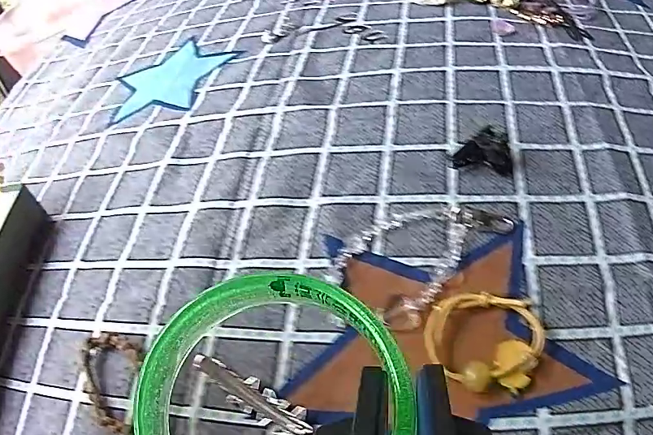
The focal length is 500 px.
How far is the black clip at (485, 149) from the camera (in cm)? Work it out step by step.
Physical size ~ 3.0 cm
Endpoints: (460, 145), (511, 153)
Size in pixels = sqrt((511 - 460)**2 + (153 - 145)**2) = 52 px
Distance = focal length * physical size / size in pixels = 500 * 3.0 / 52 = 28.8 cm
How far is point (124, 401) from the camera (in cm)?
22.0
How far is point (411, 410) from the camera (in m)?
0.122
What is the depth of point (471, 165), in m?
0.292
